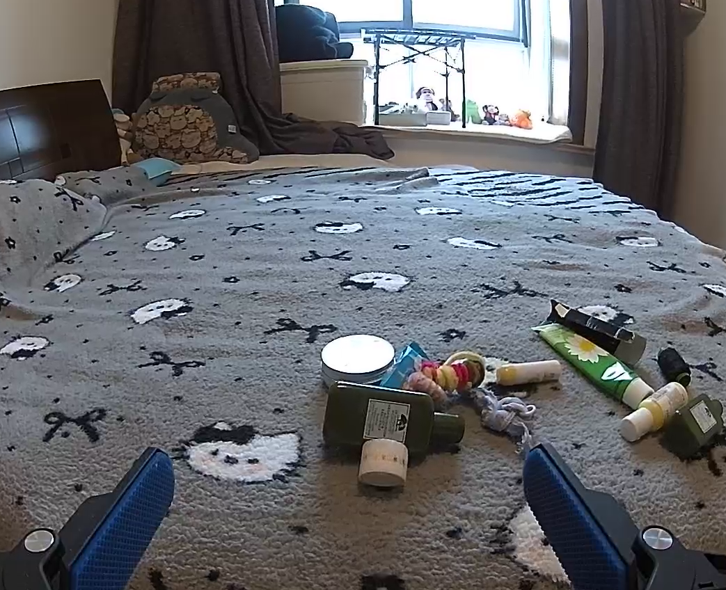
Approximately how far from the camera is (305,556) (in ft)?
0.783

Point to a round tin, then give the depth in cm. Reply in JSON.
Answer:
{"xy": [356, 357], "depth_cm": 38.9}

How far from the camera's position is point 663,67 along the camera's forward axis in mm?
1353

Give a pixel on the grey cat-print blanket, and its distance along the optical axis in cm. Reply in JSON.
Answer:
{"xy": [211, 312], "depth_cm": 54.4}

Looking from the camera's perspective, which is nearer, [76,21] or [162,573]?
[162,573]

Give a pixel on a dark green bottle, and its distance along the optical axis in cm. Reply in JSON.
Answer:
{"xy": [385, 415], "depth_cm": 30.5}

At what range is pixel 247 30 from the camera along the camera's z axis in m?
1.486

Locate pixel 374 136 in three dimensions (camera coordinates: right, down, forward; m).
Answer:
(0.049, -0.672, 1.734)

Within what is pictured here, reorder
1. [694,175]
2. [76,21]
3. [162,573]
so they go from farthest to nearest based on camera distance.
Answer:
[694,175] → [76,21] → [162,573]

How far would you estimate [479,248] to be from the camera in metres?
0.713

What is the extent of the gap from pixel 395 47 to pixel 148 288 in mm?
1851

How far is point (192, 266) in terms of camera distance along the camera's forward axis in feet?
2.276

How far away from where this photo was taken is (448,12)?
6.999 ft

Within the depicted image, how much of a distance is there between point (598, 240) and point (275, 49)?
1.495m

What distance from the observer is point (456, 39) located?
68.54 inches

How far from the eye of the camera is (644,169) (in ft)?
5.071

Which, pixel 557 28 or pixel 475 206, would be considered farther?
pixel 557 28

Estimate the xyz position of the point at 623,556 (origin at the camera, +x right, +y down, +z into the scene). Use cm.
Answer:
(5.0, 4.8, 5.9)

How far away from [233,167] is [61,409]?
4.552 ft

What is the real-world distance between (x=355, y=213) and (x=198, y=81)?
1262 mm

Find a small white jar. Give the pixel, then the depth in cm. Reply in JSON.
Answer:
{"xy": [383, 463], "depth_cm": 27.4}
